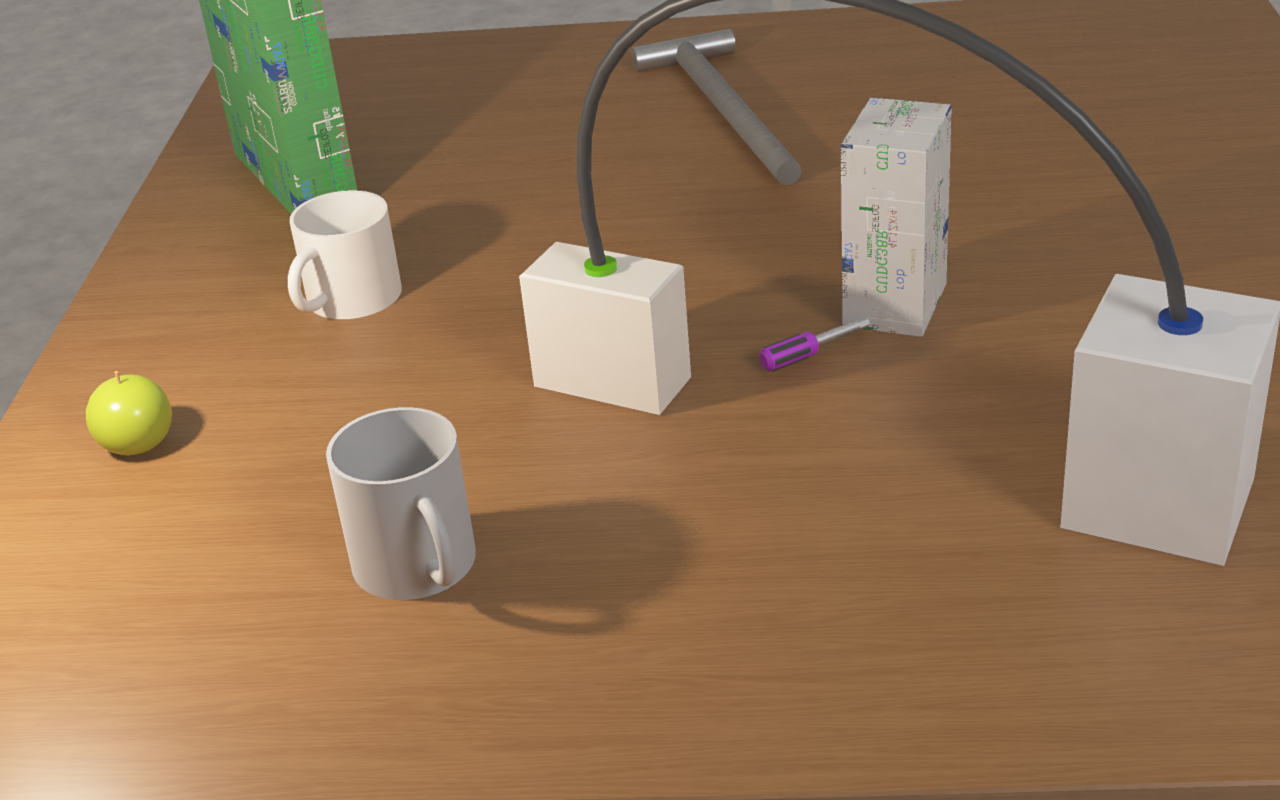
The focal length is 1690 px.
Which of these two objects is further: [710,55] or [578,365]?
[710,55]

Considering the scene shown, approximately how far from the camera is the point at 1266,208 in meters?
1.474

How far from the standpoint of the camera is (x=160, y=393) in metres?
1.282

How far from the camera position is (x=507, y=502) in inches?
47.61

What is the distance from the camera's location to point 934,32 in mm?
1027

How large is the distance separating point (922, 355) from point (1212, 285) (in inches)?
10.11

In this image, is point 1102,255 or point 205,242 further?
point 205,242

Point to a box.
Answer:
[895,214]

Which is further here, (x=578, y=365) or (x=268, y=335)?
(x=268, y=335)

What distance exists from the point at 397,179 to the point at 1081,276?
26.02 inches

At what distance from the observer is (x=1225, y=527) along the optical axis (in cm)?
107.6

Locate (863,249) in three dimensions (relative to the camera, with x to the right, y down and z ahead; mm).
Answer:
(174, -117, 1320)

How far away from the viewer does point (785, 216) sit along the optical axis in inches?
60.18

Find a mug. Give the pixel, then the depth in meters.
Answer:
[346, 259], 1.407 meters

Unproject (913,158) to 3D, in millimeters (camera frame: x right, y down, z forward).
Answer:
(204, -180, 1261)

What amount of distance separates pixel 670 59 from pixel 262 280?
1.788ft

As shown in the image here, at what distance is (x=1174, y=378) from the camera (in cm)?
103.5

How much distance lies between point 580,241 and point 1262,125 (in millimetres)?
660

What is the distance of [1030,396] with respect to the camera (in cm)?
126.8
